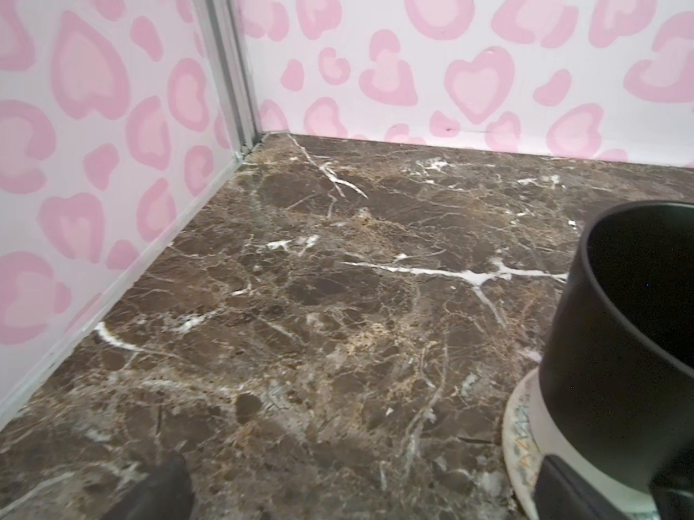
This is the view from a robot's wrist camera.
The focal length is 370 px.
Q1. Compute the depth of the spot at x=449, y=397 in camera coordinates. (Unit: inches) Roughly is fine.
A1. 8 in

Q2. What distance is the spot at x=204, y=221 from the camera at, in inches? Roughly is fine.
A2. 13 in

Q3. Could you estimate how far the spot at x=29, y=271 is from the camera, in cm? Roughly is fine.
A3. 28 cm

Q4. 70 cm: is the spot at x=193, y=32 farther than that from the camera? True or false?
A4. False

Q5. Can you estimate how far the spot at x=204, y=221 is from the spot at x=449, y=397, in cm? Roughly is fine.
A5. 26 cm

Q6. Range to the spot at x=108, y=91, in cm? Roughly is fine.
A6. 33 cm

